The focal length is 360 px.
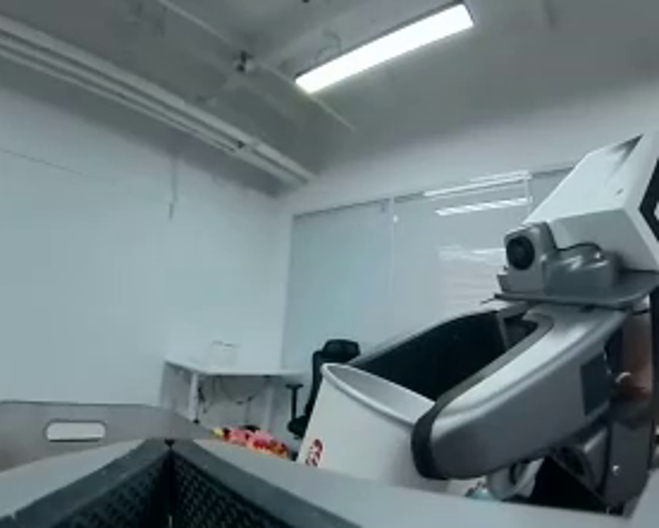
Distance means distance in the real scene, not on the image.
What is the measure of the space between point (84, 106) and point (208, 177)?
1.35 meters

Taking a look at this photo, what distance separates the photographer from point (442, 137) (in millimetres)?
3161

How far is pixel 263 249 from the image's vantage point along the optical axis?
12.501 feet

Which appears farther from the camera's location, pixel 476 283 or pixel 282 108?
pixel 282 108

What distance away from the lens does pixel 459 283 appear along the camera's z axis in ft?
9.55

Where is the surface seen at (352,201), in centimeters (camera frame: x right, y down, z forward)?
(22.0, -56.8, 348.3)

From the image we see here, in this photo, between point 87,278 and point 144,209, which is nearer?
point 87,278

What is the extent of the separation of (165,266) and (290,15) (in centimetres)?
242.1

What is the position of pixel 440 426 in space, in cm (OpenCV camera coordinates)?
(4.0, 5.3, 12.5)

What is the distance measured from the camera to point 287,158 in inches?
130.89

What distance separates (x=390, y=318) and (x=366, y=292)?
1.018 feet

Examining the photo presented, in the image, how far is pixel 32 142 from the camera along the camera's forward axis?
6.004 ft

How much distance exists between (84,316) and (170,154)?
5.392ft

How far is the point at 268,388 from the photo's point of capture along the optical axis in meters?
3.43

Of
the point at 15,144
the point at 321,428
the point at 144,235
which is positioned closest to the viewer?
the point at 321,428

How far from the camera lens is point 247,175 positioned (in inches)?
146.82

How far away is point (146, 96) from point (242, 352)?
2.47 metres

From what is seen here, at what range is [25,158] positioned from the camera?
5.841 ft

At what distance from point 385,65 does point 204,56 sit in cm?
175.6

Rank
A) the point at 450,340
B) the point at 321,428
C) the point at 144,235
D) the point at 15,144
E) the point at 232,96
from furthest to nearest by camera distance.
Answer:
the point at 232,96
the point at 144,235
the point at 15,144
the point at 450,340
the point at 321,428

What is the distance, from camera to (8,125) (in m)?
1.68

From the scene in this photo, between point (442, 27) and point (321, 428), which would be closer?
point (321, 428)

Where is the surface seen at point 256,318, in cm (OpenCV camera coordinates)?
(-69.6, 55.1, 355.6)
